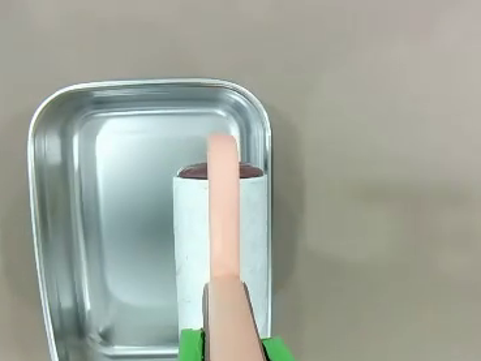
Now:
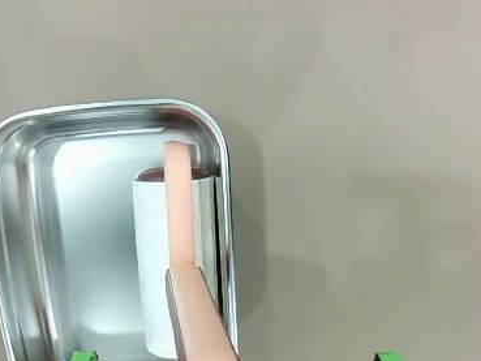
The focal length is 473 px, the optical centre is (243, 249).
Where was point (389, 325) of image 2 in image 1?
[411, 313]
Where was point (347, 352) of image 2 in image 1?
[370, 338]
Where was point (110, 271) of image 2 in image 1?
[146, 248]
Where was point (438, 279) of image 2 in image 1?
[459, 272]
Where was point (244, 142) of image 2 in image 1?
[284, 130]
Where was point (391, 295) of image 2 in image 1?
[415, 284]
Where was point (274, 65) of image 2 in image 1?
[315, 58]
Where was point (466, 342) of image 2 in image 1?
out of view
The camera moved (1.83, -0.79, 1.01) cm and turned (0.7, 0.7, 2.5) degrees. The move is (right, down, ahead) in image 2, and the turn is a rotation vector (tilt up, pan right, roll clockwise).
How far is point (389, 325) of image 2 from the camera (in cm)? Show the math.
In image 1: (411, 313)
Lens distortion: too large to triangulate
Estimated depth ≈ 32.7 cm
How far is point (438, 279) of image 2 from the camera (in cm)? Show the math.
In image 1: (459, 272)
Lens distortion: too large to triangulate
Estimated depth ≈ 32.3 cm
